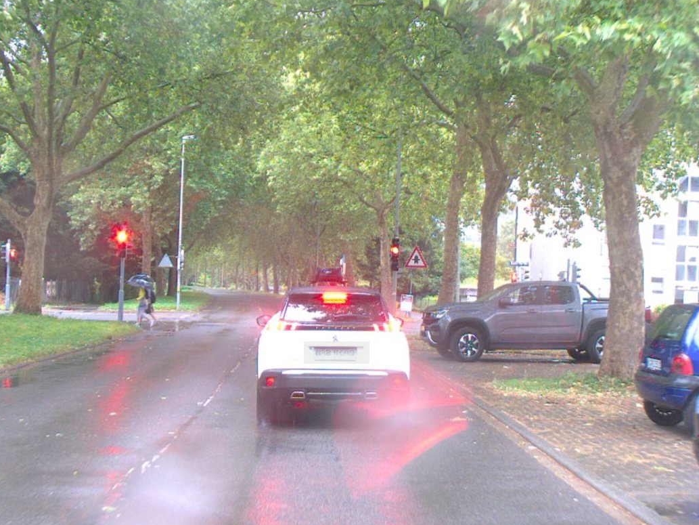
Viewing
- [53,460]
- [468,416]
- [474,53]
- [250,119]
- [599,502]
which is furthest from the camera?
[250,119]

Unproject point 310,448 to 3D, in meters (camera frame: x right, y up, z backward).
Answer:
(-0.43, -1.91, -11.77)

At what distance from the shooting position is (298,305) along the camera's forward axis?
12.0 meters

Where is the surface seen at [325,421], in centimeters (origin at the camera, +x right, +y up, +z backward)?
(-26, -165, -1193)

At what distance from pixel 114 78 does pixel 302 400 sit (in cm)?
2587

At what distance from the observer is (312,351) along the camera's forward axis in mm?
11909

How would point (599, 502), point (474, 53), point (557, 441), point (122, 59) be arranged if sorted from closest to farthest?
1. point (599, 502)
2. point (557, 441)
3. point (474, 53)
4. point (122, 59)

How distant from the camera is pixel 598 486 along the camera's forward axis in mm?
8855

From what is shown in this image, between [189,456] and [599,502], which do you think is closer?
[599,502]

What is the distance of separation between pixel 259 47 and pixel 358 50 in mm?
2133

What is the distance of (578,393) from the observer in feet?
53.6

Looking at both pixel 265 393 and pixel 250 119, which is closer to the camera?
pixel 265 393

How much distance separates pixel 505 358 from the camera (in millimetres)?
26559

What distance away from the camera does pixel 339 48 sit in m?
21.4

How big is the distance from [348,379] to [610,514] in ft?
15.2

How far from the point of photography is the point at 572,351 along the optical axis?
2677cm

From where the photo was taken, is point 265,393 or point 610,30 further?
point 265,393

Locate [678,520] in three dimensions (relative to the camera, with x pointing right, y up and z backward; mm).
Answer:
(2249, -1684, -7438)

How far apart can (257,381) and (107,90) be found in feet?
95.0

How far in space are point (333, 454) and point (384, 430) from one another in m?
0.62

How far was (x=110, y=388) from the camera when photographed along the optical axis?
53.9 ft

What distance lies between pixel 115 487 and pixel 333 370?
385 cm

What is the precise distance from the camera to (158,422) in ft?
40.5
